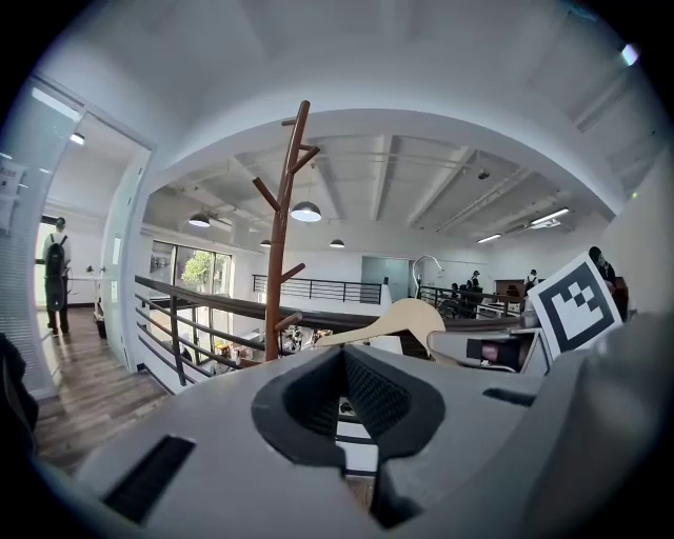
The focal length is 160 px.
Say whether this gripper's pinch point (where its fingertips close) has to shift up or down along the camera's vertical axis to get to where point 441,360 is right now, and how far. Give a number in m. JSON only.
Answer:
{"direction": "down", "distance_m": 0.058}

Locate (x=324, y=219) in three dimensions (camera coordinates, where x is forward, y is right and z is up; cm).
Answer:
(608.1, -50.0, 190.0)

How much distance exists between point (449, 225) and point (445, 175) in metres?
2.724

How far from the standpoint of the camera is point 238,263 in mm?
6028

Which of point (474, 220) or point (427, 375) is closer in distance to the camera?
point (427, 375)

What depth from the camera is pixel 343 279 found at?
20.665 feet

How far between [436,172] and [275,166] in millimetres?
3644

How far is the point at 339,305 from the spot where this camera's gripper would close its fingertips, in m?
6.265

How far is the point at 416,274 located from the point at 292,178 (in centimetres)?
675.9

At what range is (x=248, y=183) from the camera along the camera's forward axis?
3.447 meters

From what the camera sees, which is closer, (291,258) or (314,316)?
(314,316)

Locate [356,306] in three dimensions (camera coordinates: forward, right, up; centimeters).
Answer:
(607.7, 73.5, -153.1)

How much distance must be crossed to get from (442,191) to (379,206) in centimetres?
204.6

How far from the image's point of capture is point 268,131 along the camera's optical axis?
880mm

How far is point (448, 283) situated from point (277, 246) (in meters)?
7.209

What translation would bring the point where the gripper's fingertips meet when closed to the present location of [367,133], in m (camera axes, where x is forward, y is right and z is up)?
(0.797, 0.197, 0.996)

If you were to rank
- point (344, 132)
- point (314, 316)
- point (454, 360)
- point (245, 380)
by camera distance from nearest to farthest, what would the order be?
point (245, 380), point (454, 360), point (314, 316), point (344, 132)

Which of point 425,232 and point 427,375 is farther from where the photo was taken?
point 425,232

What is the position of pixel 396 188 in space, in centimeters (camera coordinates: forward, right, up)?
(397.8, 162.0, 217.6)

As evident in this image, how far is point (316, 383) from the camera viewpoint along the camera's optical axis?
0.076 meters

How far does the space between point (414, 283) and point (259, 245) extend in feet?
21.193

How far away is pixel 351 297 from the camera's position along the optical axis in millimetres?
6234

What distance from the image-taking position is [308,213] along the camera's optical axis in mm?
2500

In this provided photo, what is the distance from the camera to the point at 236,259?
19.536ft

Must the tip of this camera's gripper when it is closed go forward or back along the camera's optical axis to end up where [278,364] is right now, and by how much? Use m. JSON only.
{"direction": "back", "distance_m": 0.031}

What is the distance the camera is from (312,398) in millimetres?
71

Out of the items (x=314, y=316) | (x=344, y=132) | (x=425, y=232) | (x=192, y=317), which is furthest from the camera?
(x=425, y=232)
